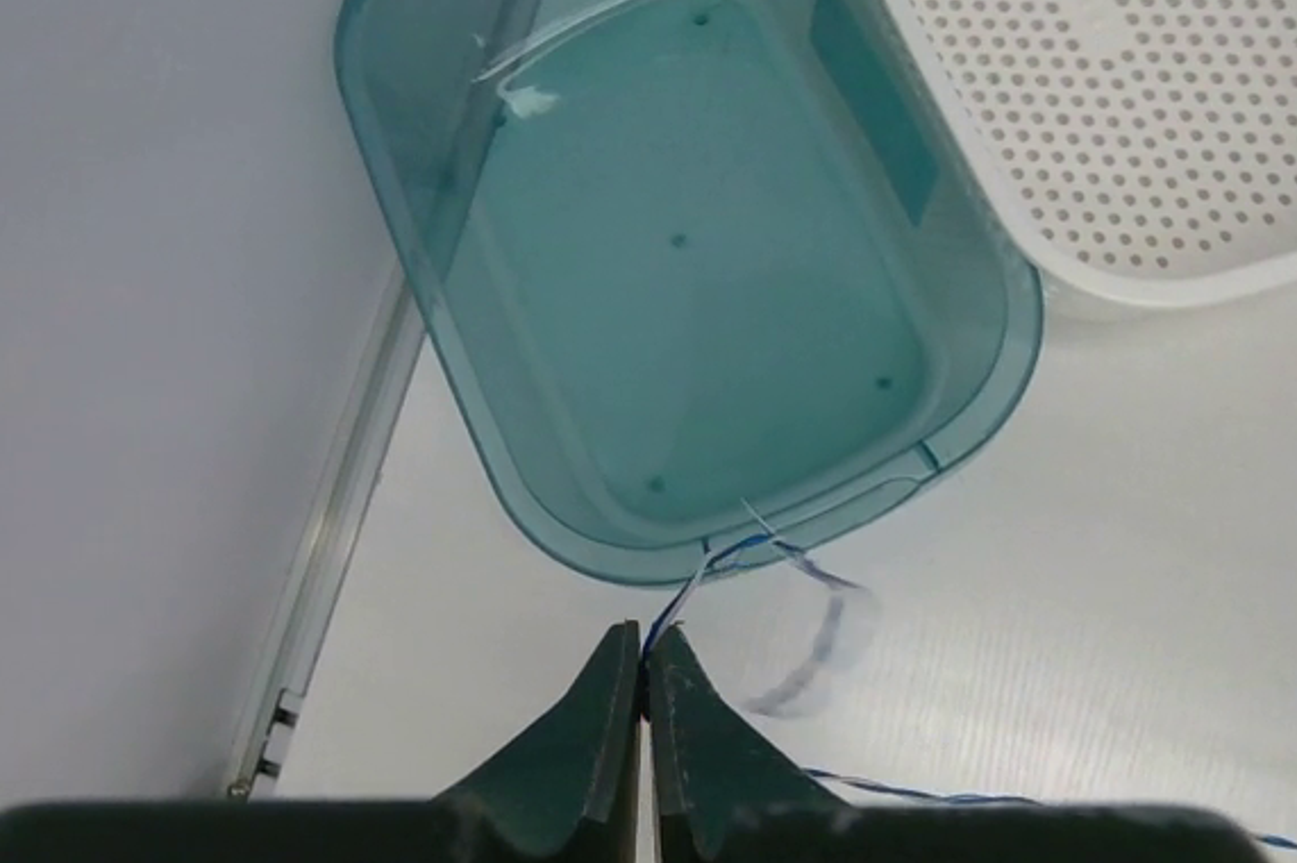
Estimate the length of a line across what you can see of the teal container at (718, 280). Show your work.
Real size ≈ 24.7 cm
Opposite edges: (429, 325), (936, 122)
Size in the image = √((936 - 429)² + (325 - 122)²) = 546 px
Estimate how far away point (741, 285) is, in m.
0.475
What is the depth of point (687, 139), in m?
0.494
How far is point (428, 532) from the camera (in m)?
0.499
